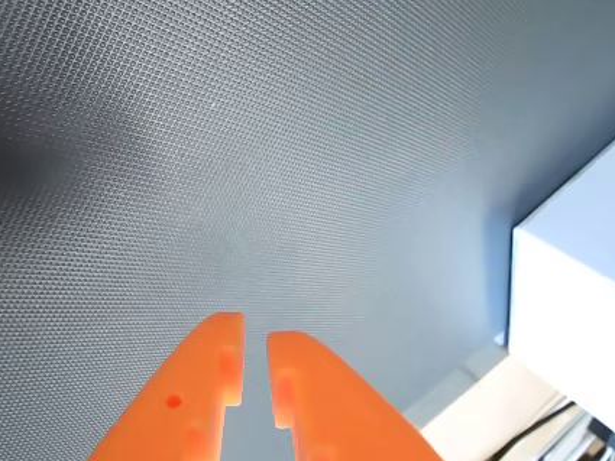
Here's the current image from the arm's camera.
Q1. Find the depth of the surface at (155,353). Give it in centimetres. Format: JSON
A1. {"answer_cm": 17.4}

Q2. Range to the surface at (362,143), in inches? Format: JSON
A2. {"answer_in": 7.1}

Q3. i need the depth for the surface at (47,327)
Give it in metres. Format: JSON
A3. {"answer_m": 0.143}

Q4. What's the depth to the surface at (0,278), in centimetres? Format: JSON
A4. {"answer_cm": 12.6}

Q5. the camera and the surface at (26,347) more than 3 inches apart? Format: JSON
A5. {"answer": true}

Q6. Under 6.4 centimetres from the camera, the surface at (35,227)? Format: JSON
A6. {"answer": false}

